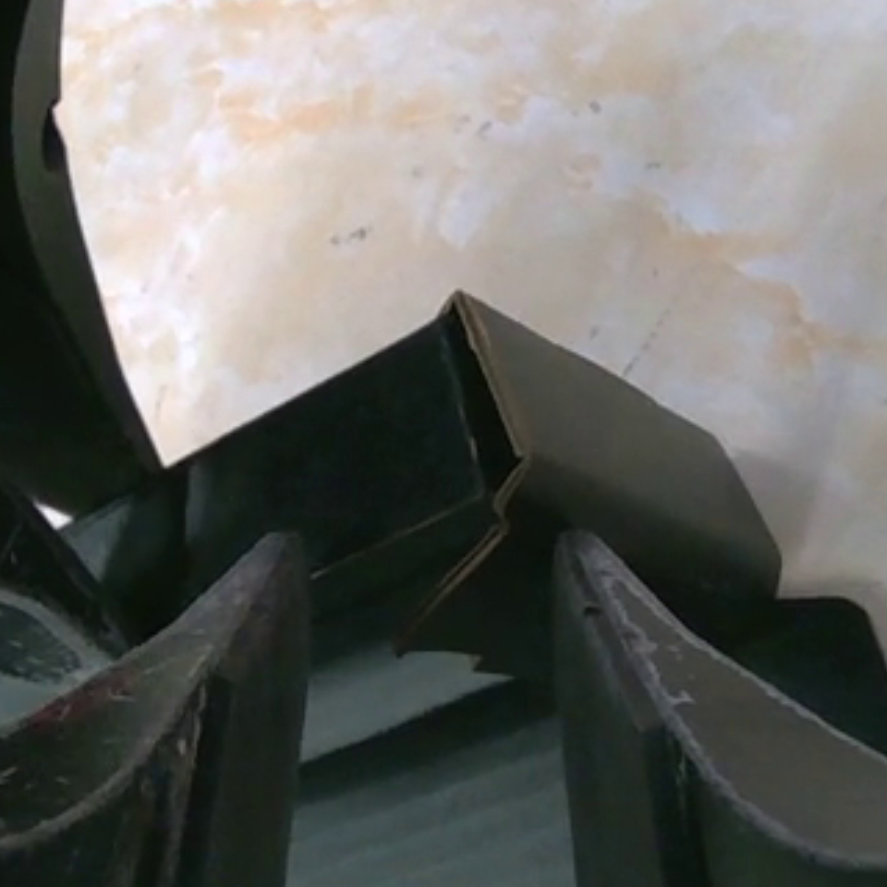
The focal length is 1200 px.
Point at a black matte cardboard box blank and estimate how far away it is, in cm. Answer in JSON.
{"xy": [475, 442], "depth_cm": 14.2}
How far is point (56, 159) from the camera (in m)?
0.141
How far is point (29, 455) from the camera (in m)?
0.166
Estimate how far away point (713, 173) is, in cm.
23.1
